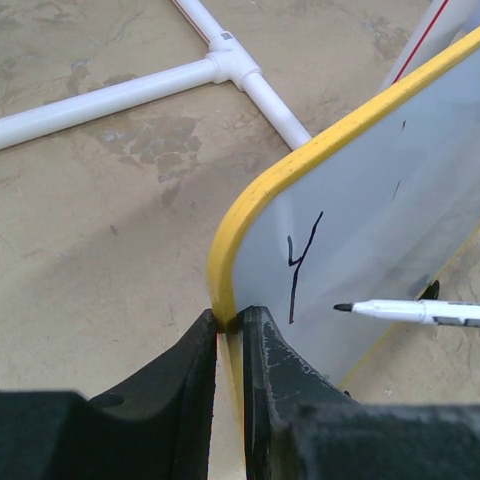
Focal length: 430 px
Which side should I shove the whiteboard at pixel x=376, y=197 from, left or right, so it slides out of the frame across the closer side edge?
Left.
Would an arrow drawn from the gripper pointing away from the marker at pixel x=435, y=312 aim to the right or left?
Left.
